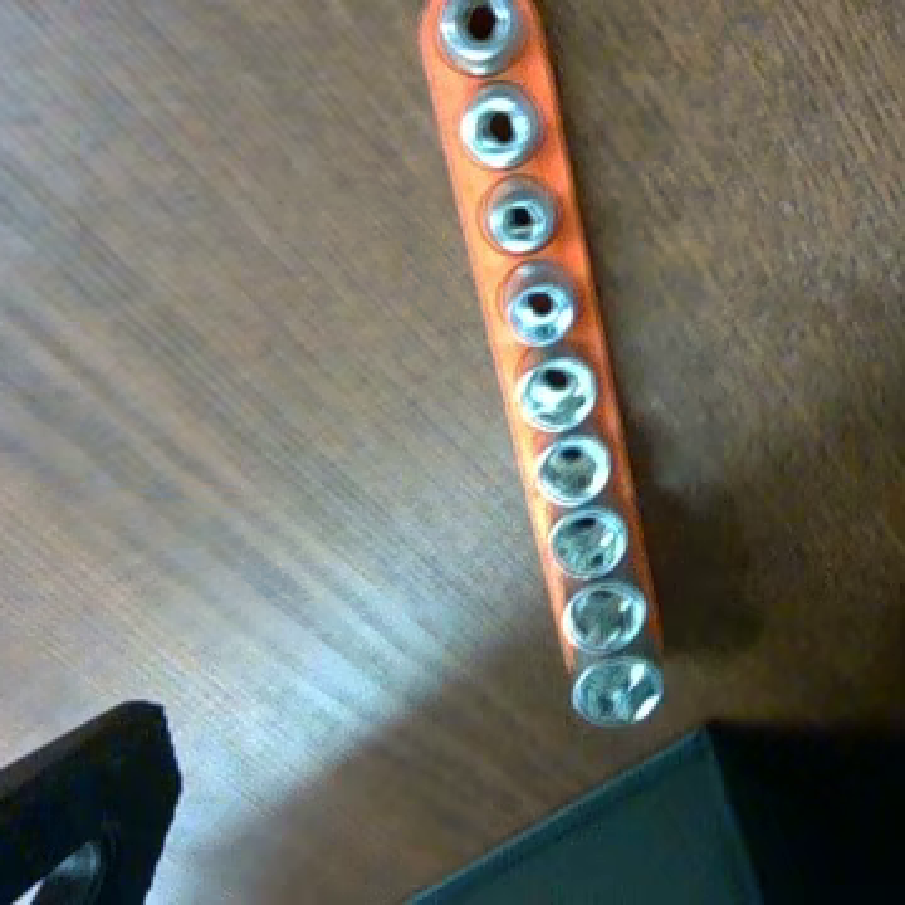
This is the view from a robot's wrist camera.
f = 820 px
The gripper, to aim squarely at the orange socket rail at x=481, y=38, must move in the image up.
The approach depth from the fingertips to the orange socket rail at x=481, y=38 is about 2 inches.
